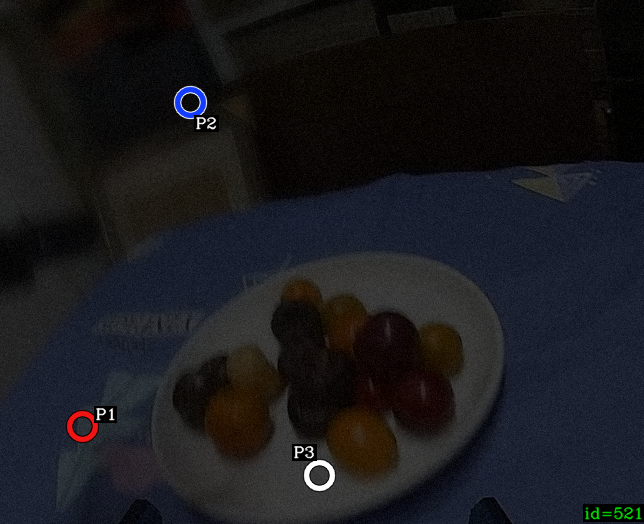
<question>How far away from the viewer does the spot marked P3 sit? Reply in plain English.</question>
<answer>Its depth is about 26.4 cm.</answer>
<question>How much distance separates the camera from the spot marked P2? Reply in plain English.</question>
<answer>Estimated at 134.4 cm.</answer>
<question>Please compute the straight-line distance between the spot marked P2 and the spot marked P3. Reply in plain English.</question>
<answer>It's about 130.6 cm.</answer>
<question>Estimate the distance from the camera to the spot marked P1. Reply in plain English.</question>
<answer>About 38.9 cm from the camera.</answer>
